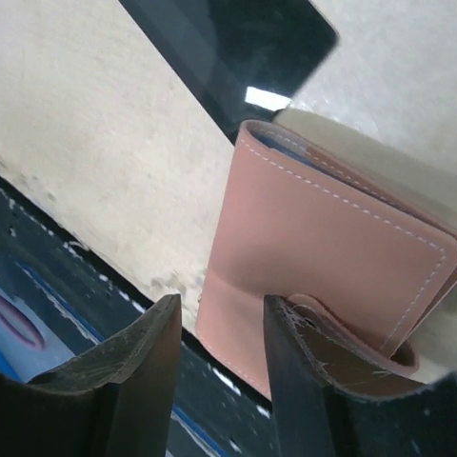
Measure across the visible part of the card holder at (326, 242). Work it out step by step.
Actual size ≈ 7.1 cm
Edge pixels: (217, 229), (408, 337)
Apparent size = √((408 - 217)² + (337 - 229)²) = 219 px
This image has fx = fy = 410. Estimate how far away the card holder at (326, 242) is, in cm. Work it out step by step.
Depth = focal length × actual size / apparent size = 410 × 7.1 / 219 = 13.3 cm
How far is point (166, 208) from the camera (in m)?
0.196
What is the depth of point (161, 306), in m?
0.124
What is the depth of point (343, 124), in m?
0.123
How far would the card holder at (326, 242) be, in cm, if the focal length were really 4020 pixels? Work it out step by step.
Depth = focal length × actual size / apparent size = 4020 × 7.1 / 219 = 130.3 cm
